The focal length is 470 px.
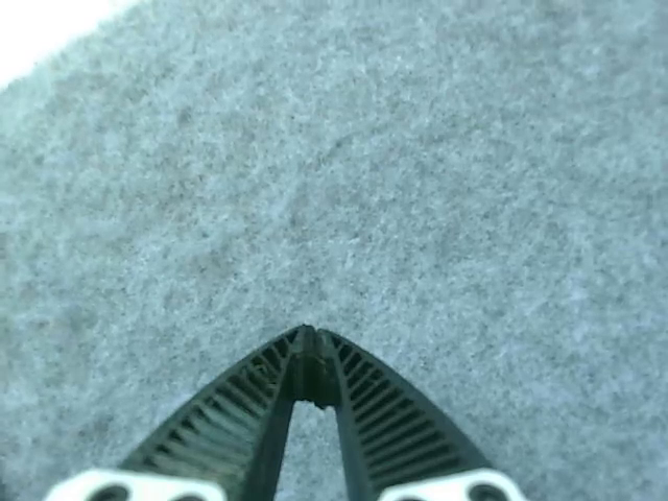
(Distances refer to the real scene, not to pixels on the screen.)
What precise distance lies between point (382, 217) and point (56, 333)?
0.366 feet

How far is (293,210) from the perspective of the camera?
150 mm

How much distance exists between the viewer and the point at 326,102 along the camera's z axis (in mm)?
155

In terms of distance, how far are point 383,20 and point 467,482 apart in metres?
0.141

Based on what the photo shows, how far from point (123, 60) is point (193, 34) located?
0.027 m

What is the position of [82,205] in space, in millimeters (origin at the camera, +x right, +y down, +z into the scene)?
(-89, -16, 160)

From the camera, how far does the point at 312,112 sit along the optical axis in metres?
0.154

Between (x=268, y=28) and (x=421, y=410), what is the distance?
5.35 inches

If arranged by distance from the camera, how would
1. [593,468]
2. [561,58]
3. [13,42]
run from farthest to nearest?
[13,42], [561,58], [593,468]

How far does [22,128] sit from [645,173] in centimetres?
20.7

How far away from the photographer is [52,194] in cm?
16.3

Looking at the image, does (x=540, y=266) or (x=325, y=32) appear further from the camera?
(x=325, y=32)

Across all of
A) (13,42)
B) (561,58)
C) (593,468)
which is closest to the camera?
(593,468)

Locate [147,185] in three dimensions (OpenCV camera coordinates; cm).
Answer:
(-6.7, -2.2, 15.8)

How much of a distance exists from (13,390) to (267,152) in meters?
0.112

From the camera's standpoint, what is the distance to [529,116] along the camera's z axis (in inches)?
5.74

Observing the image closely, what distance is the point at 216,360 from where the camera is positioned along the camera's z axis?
0.474 feet

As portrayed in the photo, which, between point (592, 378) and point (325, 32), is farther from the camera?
point (325, 32)

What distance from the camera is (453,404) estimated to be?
13.2 cm

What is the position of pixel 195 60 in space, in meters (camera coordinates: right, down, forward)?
(-0.053, -0.067, 0.165)

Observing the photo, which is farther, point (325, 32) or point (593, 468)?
point (325, 32)

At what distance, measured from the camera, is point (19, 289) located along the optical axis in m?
0.157

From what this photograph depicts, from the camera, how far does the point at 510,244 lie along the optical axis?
14.0cm
